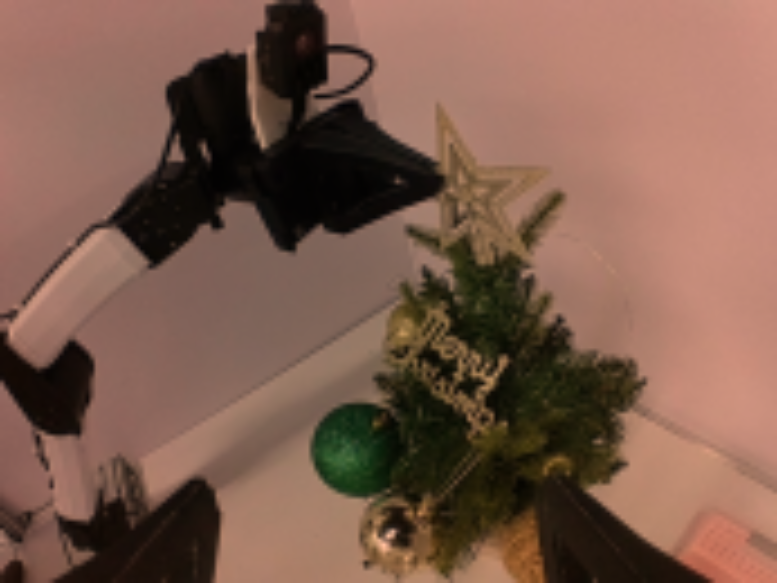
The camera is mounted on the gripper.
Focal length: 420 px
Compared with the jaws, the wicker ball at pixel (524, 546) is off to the right.
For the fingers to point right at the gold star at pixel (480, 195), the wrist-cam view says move up.
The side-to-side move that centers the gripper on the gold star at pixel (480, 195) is 2 inches to the right.
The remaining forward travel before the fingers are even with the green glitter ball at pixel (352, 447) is 6 inches.
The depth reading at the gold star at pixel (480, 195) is 8 inches.
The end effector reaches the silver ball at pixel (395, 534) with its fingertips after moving 0 inches to the right, 5 inches down and 3 inches forward.
